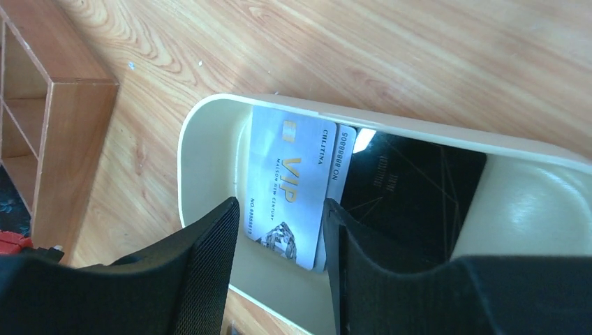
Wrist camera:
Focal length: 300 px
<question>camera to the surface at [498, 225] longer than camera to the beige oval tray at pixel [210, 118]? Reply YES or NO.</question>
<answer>NO</answer>
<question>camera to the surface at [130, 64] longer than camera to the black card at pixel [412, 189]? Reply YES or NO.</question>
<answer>YES</answer>
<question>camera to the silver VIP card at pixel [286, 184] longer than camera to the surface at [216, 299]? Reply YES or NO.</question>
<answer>YES</answer>
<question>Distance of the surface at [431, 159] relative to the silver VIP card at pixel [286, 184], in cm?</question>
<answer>7.8</answer>
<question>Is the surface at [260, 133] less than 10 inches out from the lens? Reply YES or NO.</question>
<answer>YES</answer>
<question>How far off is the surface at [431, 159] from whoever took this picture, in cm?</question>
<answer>12.7</answer>
